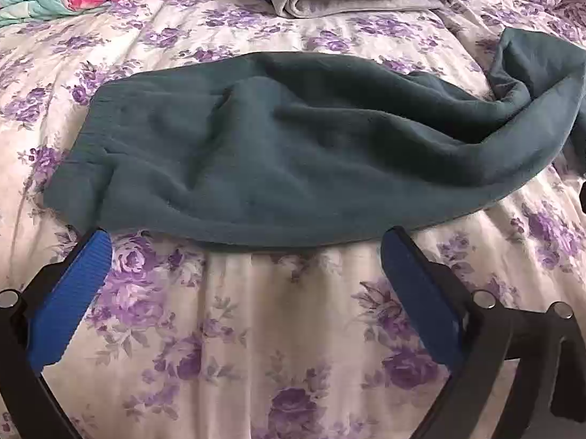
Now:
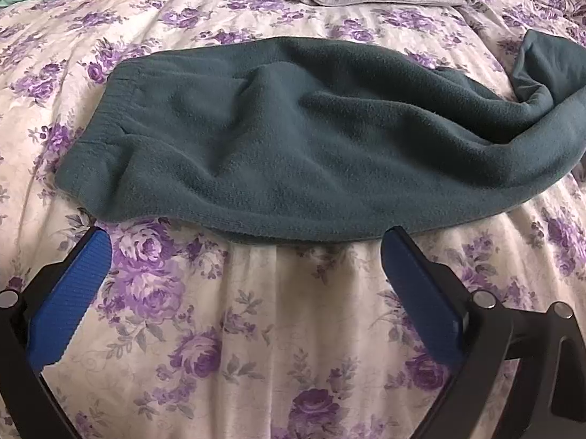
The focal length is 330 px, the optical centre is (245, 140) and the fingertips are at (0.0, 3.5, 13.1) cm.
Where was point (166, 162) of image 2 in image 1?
[145, 178]
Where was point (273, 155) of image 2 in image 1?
[247, 167]
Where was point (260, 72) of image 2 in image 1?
[236, 88]
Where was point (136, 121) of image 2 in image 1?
[118, 141]
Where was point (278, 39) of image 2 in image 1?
[254, 55]
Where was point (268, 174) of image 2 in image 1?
[242, 186]
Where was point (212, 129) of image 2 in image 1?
[189, 145]
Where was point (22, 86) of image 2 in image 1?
[10, 110]
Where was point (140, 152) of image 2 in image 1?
[121, 170]
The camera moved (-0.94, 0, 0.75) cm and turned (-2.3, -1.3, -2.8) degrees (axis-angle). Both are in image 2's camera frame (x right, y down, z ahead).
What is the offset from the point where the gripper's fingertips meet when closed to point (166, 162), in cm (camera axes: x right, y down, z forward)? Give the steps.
In image 1: (145, 178)
Lens distortion: too large to triangulate
Estimated depth ≈ 14.4 cm
Right of the camera = (x − centre x) × depth / focal length = (166 − 245) × 14.4 / 330 = -3.4 cm
Down from the camera = (y − centre y) × depth / focal length = (162 − 140) × 14.4 / 330 = 1.0 cm
Offset = (right, down, depth) − fingertips = (-3.4, 1.0, 14.4) − (0.0, 3.5, 13.1) = (-3.4, -2.5, 1.3) cm
Would closing now pinch that exact spot? no
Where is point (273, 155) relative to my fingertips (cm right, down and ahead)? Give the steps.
In image 1: (247, 167)
Lens distortion: small
With the camera's turn undone = (247, 167) rotated by (2.3, 1.3, 2.8) degrees = (253, 154)
Disparity in x = 253 − 273 = -20 px
Pixels from centre = 253 − 245 = 8 px
Depth = (focal length × move right − pixels from centre × move ahead) / disparity = (330 × (-0.94) − 8 × 0.75) / (-20) = (-310.2 − 6) / (-20) = -316.2 / (-20) = 15.8 cm
Right of the camera = (x − centre x) × depth / focal length = (273 − 245) × 15.8 / 330 = 1.3 cm
Down from the camera = (y − centre y) × depth / focal length = (155 − 140) × 15.8 / 330 = 0.7 cm
Offset = (right, down, depth) − fingertips = (1.3, 0.7, 15.8) − (0.0, 3.5, 13.1) = (1.3, -2.8, 2.7) cm
Would closing now pinch that exact spot? no
